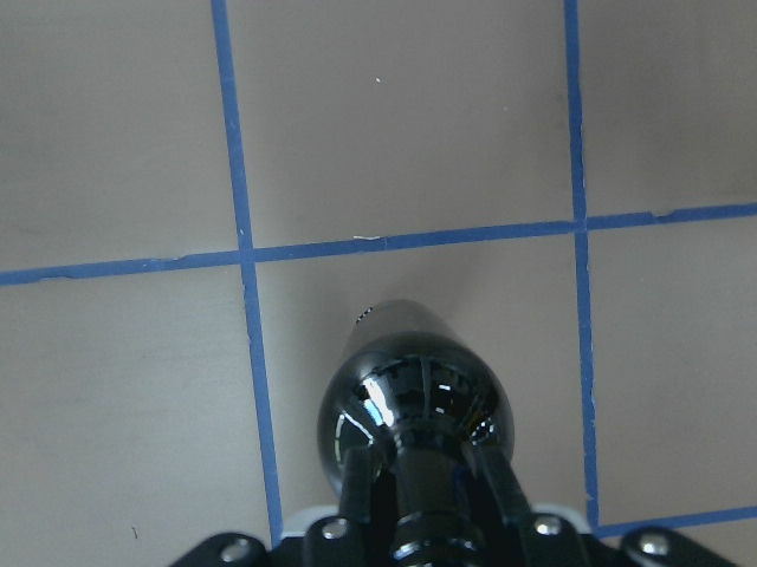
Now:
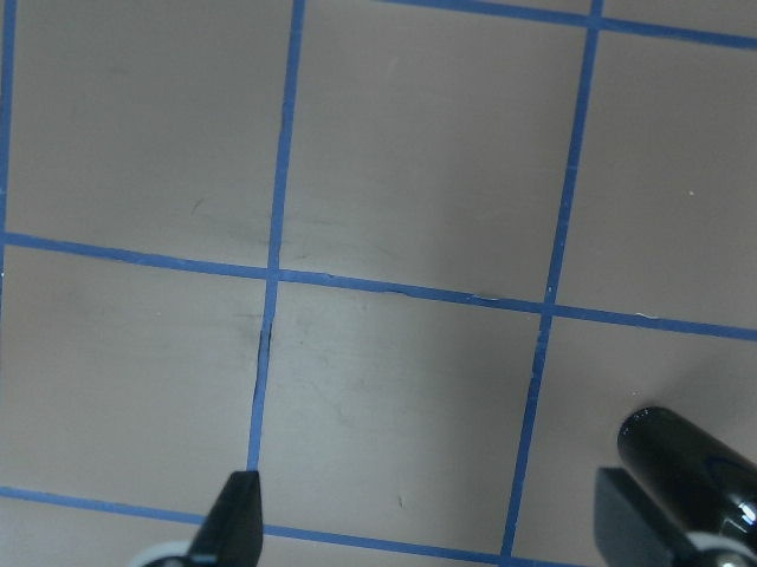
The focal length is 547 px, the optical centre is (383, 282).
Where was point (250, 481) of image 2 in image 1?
on the gripper
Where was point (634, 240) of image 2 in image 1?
[326, 150]
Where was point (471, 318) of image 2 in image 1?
[156, 288]
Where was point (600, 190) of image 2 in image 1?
[268, 99]
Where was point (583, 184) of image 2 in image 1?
[246, 96]
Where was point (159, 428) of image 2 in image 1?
out of view
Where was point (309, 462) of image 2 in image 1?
[7, 511]
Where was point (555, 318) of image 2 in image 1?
[258, 265]
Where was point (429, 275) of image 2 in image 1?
[90, 247]
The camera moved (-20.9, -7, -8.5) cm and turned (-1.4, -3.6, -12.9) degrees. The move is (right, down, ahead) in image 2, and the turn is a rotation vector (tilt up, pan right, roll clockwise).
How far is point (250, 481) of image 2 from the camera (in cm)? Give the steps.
Same point in image 1: it moves with the camera, so can't triangulate
Depth by eye ≈ 13.7 cm
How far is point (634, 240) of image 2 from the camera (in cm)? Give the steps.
Same point in image 1: (326, 150)
Lens distortion: small
With the camera's turn undone = (326, 150) rotated by (1.4, 3.6, 12.9) degrees = (392, 131)
Parallax in x = 392 - 634 = -242 px
Pixels from centre = 392 - 383 = 9 px
Depth = (focal length · move right - pixels from centre · move ahead) / parallax = (547 · (-20.9) - 9 · (-8.5)) / (-242) = (-11432.3 - (-76.5)) / (-242) = -11355.8 / (-242) = 46.9 cm
